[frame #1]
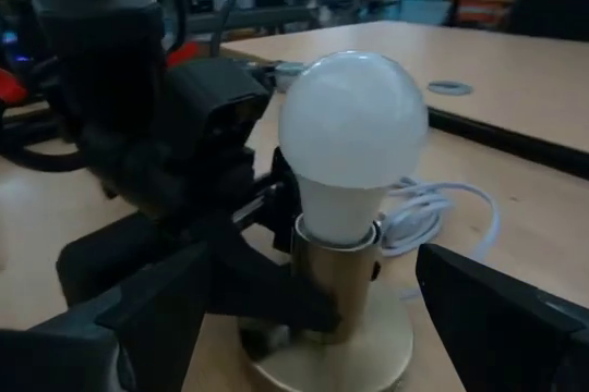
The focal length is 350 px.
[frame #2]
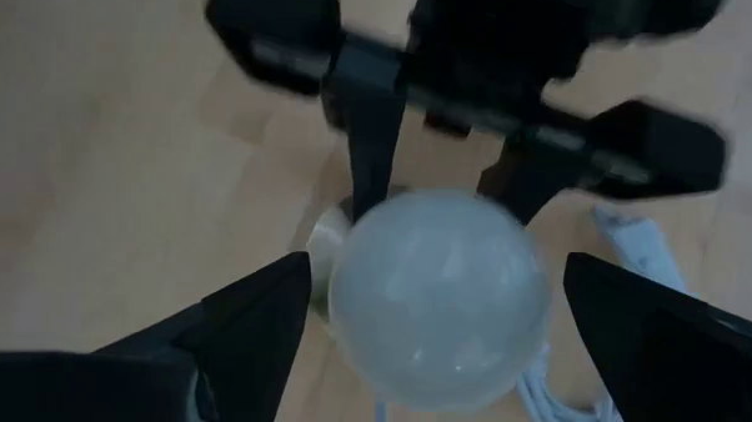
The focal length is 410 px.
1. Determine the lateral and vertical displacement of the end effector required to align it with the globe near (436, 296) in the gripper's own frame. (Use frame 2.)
left by 0.1 inches; down by 0.0 inches
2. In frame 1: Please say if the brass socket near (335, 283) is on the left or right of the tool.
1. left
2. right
2.
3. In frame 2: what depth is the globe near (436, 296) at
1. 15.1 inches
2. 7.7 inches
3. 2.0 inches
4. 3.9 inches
4.
